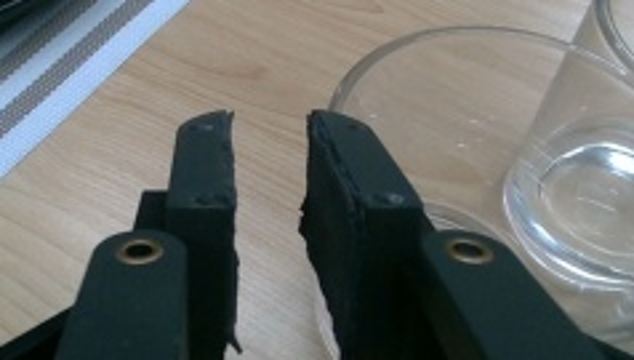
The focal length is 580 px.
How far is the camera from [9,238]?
18.8 cm

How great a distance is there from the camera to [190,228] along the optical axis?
2.99 inches

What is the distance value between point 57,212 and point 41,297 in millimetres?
32

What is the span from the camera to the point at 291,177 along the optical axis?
212 mm

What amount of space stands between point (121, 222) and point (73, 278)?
0.96 inches

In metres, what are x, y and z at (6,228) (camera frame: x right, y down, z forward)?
(-0.108, 0.017, 0.191)

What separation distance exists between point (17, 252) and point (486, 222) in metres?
0.16

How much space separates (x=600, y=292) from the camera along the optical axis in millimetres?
196

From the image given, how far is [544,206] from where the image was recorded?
0.685 feet

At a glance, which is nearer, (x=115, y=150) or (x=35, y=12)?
(x=115, y=150)

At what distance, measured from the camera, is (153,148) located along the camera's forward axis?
0.701 feet

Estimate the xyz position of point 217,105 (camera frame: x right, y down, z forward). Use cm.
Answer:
(-4.0, -3.0, 22.7)

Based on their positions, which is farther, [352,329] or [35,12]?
[35,12]

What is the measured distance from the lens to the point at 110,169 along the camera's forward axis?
0.21 meters

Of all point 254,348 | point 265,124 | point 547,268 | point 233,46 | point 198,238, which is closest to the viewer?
point 198,238

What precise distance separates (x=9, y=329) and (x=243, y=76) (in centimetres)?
12.9

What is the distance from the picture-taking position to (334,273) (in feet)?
0.29

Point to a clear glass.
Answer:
[614,166]
